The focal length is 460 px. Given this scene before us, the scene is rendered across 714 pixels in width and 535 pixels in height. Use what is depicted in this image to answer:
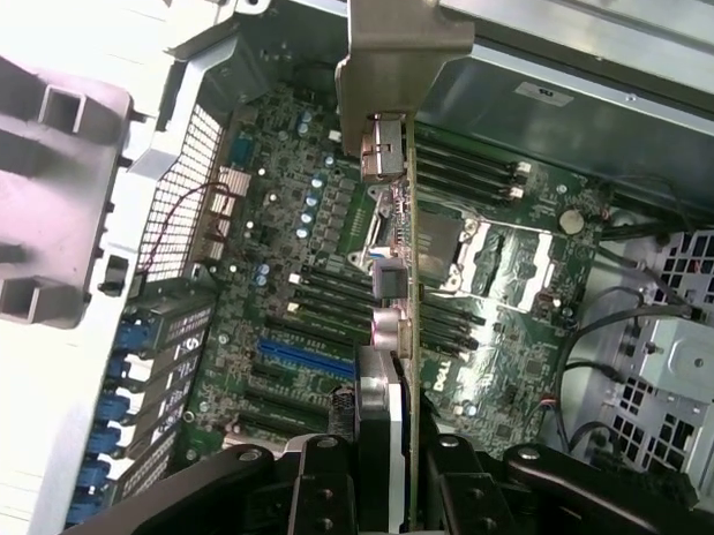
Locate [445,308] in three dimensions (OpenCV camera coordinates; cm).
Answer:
(7.2, 3.3, 36.6)

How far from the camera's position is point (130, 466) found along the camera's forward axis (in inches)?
10.97

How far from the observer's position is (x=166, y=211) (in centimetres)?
24.7

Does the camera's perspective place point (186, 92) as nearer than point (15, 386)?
Yes

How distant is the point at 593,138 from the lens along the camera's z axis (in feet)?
0.929

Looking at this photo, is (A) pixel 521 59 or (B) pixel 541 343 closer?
(A) pixel 521 59

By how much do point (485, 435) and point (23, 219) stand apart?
16.62 inches

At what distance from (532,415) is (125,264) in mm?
320

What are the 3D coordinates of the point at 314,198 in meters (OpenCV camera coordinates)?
(-0.033, -0.053, 0.356)

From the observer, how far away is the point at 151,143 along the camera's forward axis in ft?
0.748

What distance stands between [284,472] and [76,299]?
352 mm

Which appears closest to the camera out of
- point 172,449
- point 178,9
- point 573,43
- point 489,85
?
point 178,9

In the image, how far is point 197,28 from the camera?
0.706 ft

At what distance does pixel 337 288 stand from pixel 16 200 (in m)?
0.277

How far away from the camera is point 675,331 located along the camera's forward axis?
288 millimetres

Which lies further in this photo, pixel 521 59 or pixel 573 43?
pixel 573 43

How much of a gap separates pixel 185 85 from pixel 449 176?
20.9 cm

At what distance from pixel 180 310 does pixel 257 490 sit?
21.2 centimetres

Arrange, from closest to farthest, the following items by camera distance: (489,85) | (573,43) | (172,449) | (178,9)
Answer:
(178,9) < (489,85) < (172,449) < (573,43)

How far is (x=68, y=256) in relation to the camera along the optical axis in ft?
1.239

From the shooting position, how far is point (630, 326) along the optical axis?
0.380m

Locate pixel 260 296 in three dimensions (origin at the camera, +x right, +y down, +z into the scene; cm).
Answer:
(-7.8, 2.4, 36.7)

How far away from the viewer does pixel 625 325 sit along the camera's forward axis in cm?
38.2
